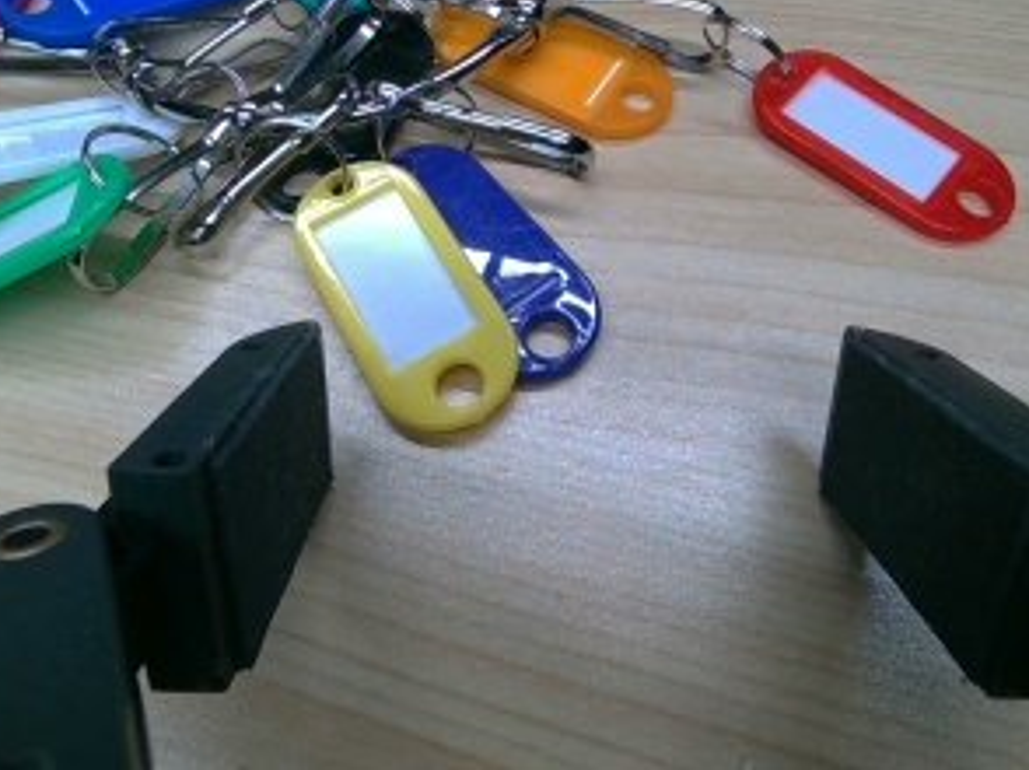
The red tag at pixel 883,141 doesn't move. Which direction in the frame, up or down, does the dark blue tag at pixel 523,264 have to travel to reach it? -> Up.
Keeping the red tag at pixel 883,141 where it is, which way must the yellow tag at pixel 397,295 be moved to reach it, right or left? -> Right.
Ignoring horizontal offset, is the yellow tag at pixel 397,295 down or up from the red tag at pixel 883,141 in the frame? -> Down.
